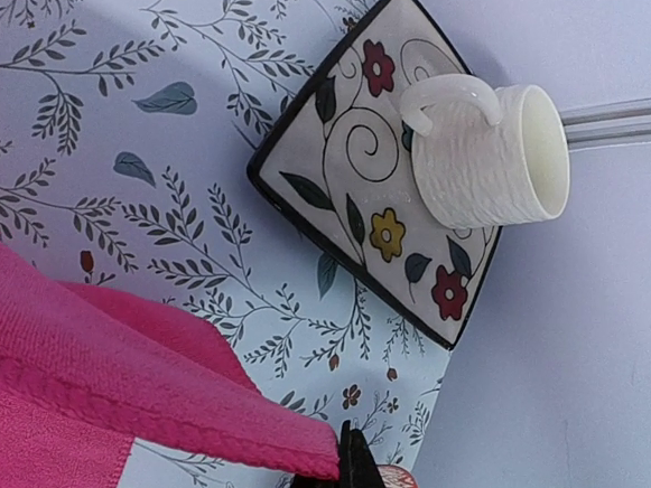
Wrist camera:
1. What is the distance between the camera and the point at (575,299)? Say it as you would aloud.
eleven inches
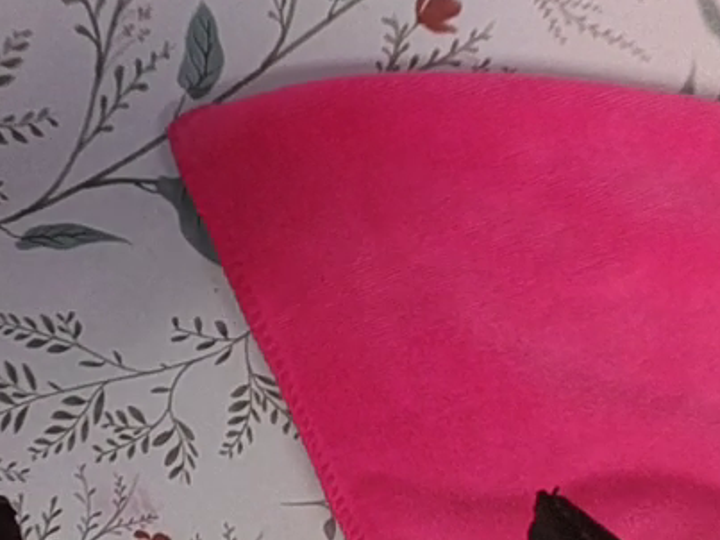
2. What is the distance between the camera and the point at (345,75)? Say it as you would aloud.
seven inches
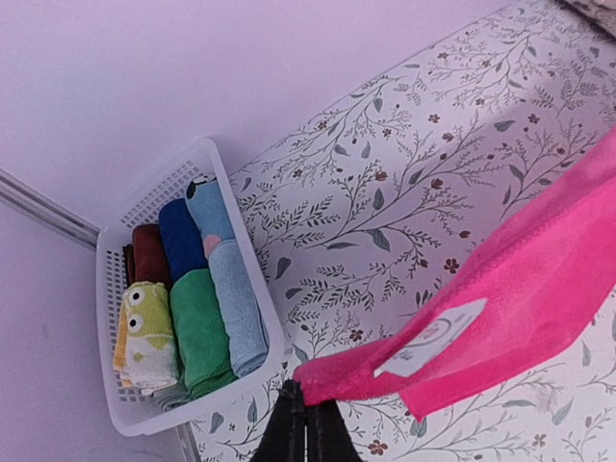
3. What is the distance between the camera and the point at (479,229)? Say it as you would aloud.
thirteen inches
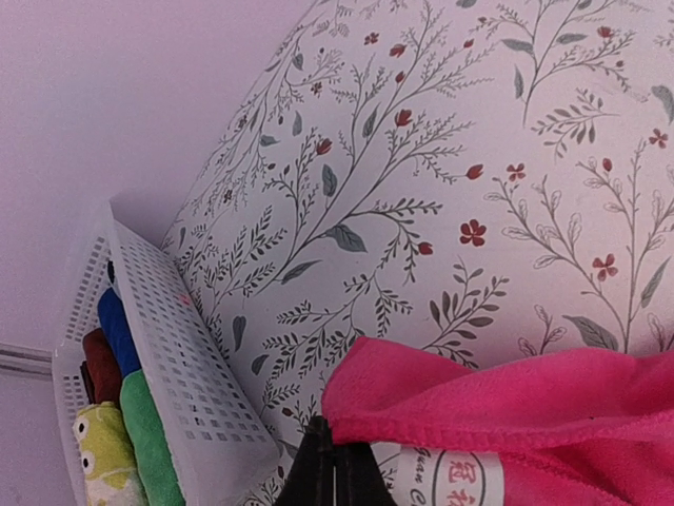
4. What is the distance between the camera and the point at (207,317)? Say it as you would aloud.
thirteen inches
